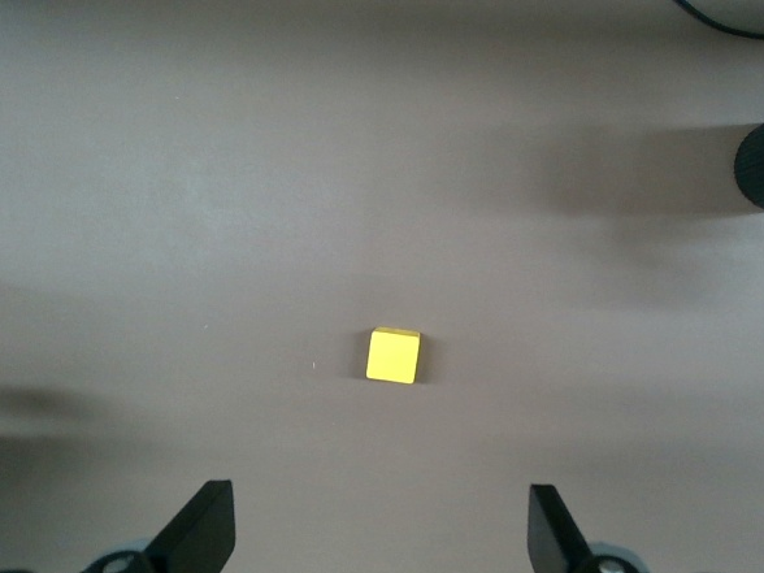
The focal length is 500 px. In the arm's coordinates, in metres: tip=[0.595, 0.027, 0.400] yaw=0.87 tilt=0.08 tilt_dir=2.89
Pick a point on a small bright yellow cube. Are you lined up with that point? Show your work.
Small bright yellow cube: at (394, 347)
Where the gripper would land: (417, 355)
Error right in the image ≈ -0.024 m
Error up in the image ≈ 0.008 m
Image right, in the arm's axes = (cos(yaw), sin(yaw)) = (cos(0.87), sin(0.87)) = (0.645, 0.764)
Image up, in the arm's axes = (-sin(yaw), cos(yaw)) = (-0.764, 0.645)
Move = error right * image right + error up * image up = -0.024 * (0.645, 0.764) + 0.008 * (-0.764, 0.645) = (-0.022, -0.013) m
Target = tip + move = (0.595, 0.027) + (-0.022, -0.013) = (0.573, 0.014) m
Length of the move = sqrt((-0.022)^2 + (-0.013)^2) = 0.026 m
Lined up (within 0.02 m)? 0.026 >= 0.02, so no
